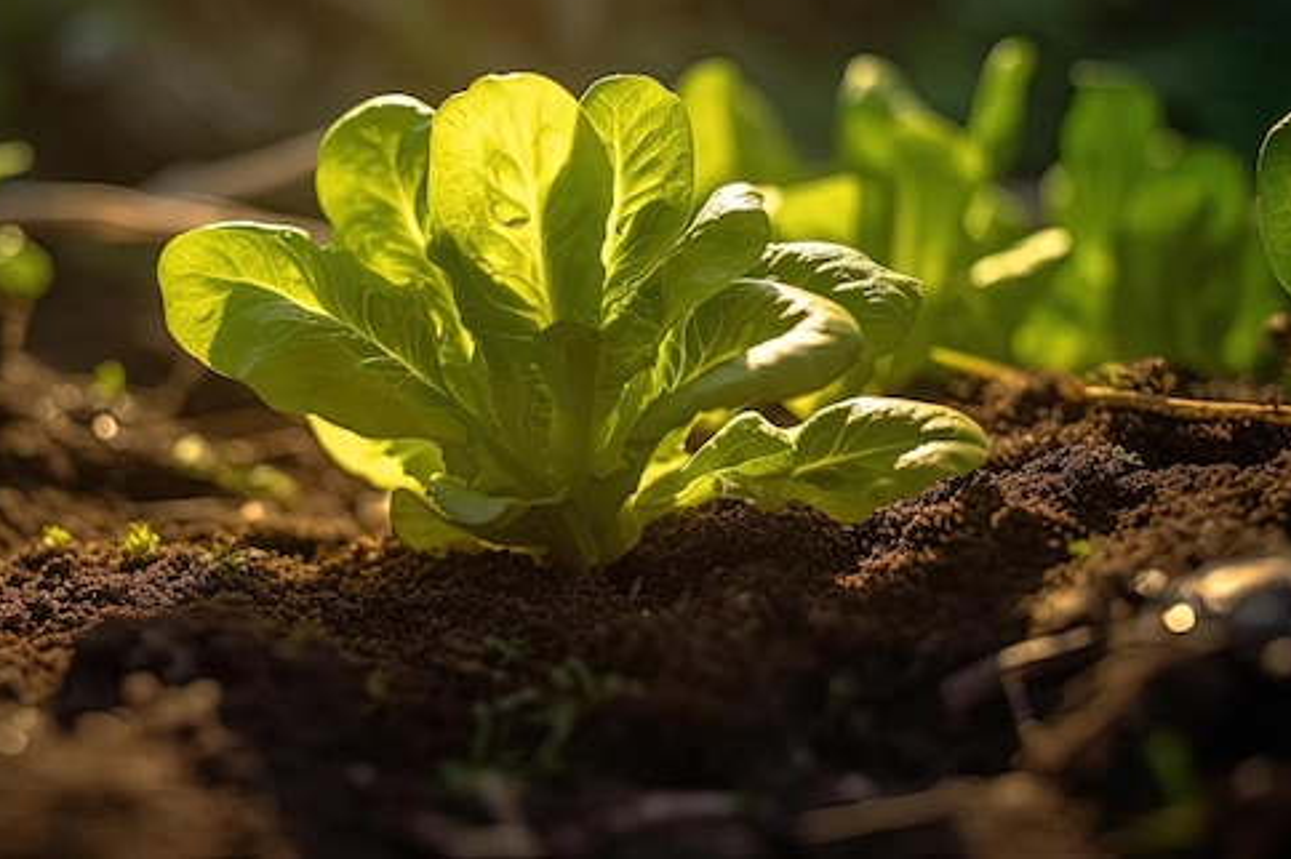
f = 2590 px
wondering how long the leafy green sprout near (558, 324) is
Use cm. 16.5
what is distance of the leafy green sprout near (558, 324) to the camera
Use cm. 49.3
